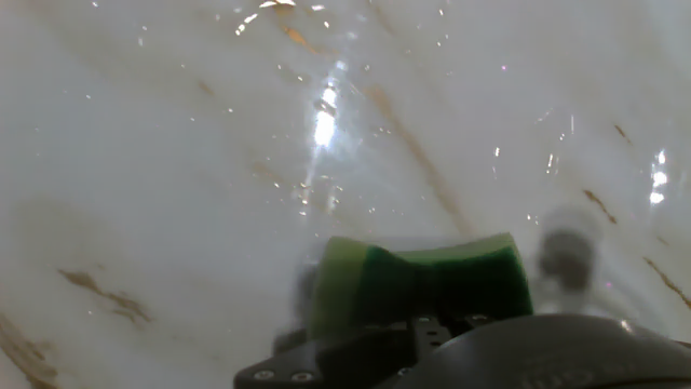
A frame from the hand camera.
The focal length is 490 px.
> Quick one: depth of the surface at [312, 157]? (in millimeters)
226 mm.
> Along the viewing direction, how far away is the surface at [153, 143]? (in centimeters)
22.1 cm.
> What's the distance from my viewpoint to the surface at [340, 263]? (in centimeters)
22.2 cm.
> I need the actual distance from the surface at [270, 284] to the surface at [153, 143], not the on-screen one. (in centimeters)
8.3 cm.
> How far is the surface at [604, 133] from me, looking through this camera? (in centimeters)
23.3 cm.
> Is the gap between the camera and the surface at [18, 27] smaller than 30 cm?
Yes.
